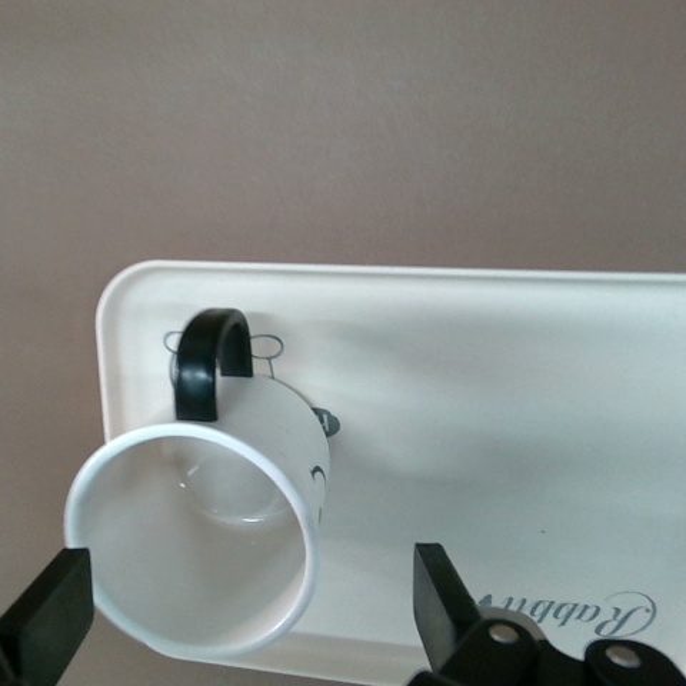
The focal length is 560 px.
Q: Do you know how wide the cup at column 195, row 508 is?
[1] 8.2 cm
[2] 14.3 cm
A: 1
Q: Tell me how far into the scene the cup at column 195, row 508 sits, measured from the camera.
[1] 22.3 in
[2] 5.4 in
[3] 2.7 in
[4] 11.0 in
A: 4
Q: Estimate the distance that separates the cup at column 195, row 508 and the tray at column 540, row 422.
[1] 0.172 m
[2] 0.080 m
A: 1
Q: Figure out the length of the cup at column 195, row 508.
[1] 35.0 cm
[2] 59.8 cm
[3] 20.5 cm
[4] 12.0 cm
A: 4
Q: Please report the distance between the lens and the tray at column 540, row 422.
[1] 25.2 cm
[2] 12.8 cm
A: 1
